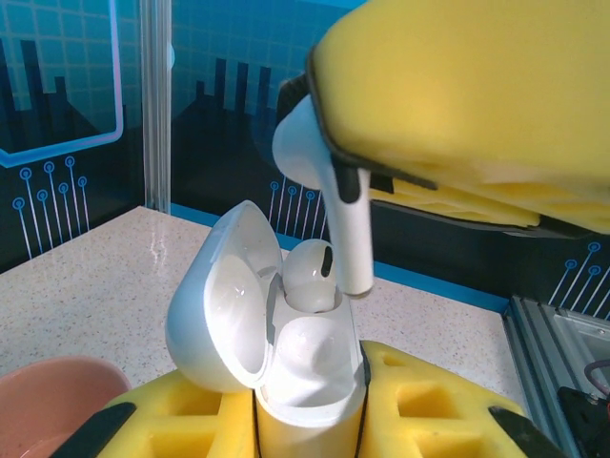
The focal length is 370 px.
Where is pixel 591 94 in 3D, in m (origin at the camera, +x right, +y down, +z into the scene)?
(0.031, -0.014, 0.040)

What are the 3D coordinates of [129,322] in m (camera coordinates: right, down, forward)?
(-0.222, 0.119, 0.465)

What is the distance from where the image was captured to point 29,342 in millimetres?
415

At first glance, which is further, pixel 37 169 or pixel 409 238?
pixel 409 238

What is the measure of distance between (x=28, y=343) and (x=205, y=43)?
1.751 ft

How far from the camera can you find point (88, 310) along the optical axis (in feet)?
1.551

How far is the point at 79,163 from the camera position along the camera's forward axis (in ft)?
1.967

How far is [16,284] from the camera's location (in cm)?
49.5

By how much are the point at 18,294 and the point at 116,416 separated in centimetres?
54.6

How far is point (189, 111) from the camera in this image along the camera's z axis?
2.344ft

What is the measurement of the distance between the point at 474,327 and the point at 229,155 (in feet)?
1.737

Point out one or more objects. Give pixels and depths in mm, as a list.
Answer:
- white earbud (345,219): 53 mm
- seated earbud (307,277): 90 mm
- open case (305,372): 69 mm

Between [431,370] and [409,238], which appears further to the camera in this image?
[409,238]

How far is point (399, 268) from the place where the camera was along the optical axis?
711 mm

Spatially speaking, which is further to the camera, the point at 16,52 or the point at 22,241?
the point at 22,241

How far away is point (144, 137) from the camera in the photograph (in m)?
0.726

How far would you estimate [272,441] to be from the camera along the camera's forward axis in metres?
0.065

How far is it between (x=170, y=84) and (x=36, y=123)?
0.253 meters
